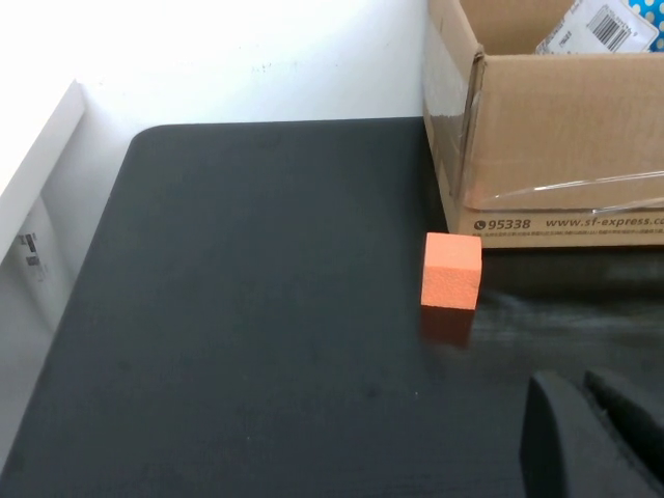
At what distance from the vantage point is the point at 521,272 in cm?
45.7

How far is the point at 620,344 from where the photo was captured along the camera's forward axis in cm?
40.3

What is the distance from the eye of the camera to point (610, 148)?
0.412 m

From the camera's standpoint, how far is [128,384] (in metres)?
0.390

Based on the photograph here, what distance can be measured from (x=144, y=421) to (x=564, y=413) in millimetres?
318

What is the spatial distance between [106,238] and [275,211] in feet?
0.448

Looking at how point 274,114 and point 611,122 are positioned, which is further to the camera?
point 274,114

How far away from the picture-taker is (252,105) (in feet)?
2.067

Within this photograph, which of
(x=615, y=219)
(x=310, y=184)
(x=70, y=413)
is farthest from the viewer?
(x=310, y=184)

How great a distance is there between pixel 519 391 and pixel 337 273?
153 millimetres

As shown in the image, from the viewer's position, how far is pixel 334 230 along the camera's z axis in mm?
501

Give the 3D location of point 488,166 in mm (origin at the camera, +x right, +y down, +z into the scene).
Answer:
(107, -60, 420)

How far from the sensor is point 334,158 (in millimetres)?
585

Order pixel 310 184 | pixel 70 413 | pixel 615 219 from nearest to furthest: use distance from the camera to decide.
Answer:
pixel 70 413 → pixel 615 219 → pixel 310 184

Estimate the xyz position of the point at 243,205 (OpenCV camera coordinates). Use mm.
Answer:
(-72, -43, 531)

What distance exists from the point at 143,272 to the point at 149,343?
0.074 meters

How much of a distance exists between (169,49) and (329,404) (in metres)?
0.387

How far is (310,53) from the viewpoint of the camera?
1.954 feet

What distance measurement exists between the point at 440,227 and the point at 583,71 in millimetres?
165

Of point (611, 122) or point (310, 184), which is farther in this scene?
point (310, 184)

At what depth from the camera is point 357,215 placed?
51.6 cm

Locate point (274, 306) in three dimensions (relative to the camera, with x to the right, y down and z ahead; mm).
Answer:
(-38, 35, 437)

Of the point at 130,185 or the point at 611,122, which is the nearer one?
the point at 611,122
